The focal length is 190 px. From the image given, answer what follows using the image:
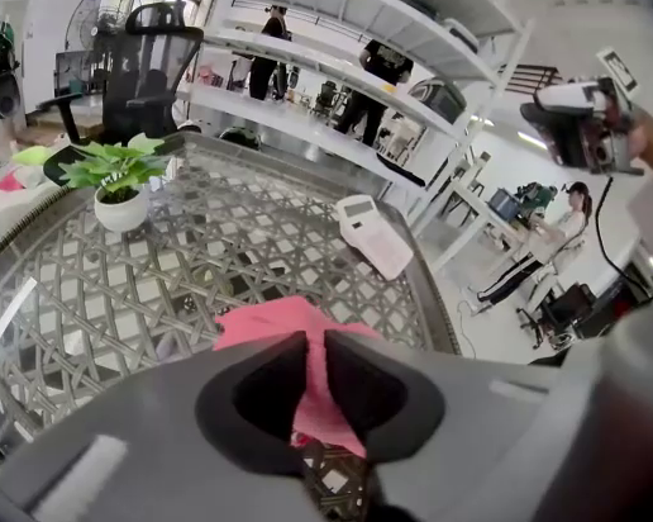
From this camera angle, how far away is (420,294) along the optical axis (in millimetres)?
313

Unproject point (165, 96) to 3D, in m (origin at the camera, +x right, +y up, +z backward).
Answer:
(-0.566, 0.571, -0.384)

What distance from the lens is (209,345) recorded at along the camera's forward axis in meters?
0.14

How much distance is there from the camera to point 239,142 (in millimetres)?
1063

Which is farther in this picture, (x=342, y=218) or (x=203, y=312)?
(x=342, y=218)

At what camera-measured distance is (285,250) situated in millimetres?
260

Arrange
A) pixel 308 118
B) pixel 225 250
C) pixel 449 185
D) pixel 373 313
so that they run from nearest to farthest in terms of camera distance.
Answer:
pixel 225 250, pixel 373 313, pixel 308 118, pixel 449 185

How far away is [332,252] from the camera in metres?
0.30

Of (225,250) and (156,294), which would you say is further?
(225,250)

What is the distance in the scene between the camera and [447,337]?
0.862ft

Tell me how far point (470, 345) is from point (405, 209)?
1242 millimetres

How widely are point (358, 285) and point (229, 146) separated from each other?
0.44 metres

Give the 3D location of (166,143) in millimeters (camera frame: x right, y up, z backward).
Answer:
(-339, 244, -276)

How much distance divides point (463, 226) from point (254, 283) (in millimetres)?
3294

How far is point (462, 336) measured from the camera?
53.70 inches

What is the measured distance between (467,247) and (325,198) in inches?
123.73

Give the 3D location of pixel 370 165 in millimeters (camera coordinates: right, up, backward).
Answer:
(267, 559, -1029)

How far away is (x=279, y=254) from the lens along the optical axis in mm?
251

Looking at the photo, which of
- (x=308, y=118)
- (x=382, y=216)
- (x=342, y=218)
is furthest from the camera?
(x=308, y=118)

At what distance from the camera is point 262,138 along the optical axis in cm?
138.7

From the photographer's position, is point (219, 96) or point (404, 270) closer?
point (404, 270)

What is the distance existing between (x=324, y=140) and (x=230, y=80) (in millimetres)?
1928

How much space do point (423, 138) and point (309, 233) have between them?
1.66 metres
